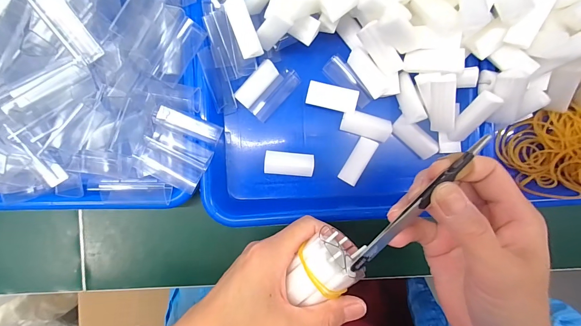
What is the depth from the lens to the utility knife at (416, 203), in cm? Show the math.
Opposite edges: (351, 270), (493, 133)
Real size across the view: about 12.4 cm
Apparent size = sqrt((493 - 351)^2 + (270 - 133)^2) = 197 px
Focal length: about 300 px
Depth = focal length * real size / apparent size = 300 * 12.4 / 197 = 18.9 cm
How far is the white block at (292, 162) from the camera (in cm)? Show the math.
Opposite edges: (264, 161), (314, 166)
Real size across the view: about 4.8 cm
Apparent size = sqrt((314 - 264)^2 + (166 - 161)^2) = 50 px
Depth = focal length * real size / apparent size = 300 * 4.8 / 50 = 28.8 cm
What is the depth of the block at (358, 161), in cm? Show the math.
Opposite edges: (371, 139), (345, 182)
Real size across the view: about 4.6 cm
Apparent size = sqrt((371 - 345)^2 + (182 - 139)^2) = 50 px
Depth = focal length * real size / apparent size = 300 * 4.6 / 50 = 27.6 cm
